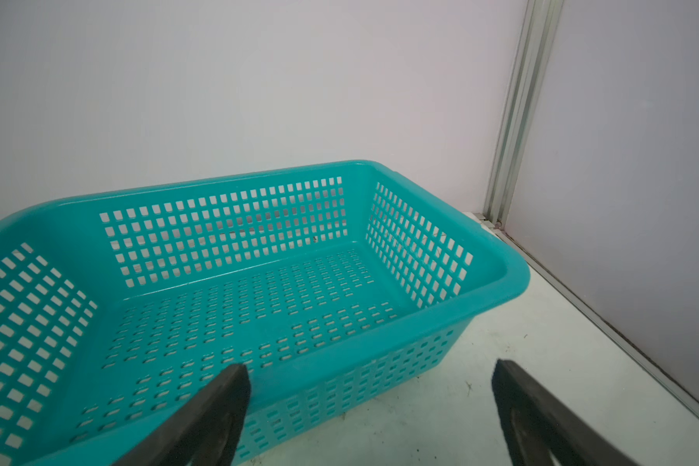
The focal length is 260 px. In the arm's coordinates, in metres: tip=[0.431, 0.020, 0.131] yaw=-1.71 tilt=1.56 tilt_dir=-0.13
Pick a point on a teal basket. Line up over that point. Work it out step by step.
Teal basket: at (317, 274)
Where the gripper would land: below the picture
Gap right in the picture ≈ -0.059 m
Gap up in the picture ≈ 0.192 m
Picture right, in the arm's axes = (cos(yaw), sin(yaw)) = (cos(-1.71), sin(-1.71)) = (-0.139, -0.990)
Picture up, in the arm's axes = (-sin(yaw), cos(yaw)) = (0.990, -0.139)
Move = gap right × picture right + gap up × picture up = -0.059 × (-0.139, -0.990) + 0.192 × (0.990, -0.139) = (0.198, 0.032) m
Goal = tip + move = (0.431, 0.020) + (0.198, 0.032) = (0.629, 0.052) m
Distance to move = √(0.198² + 0.032²) = 0.201 m
Lined up before moving (within 0.02 m)? 0.201 ≥ 0.02, so no
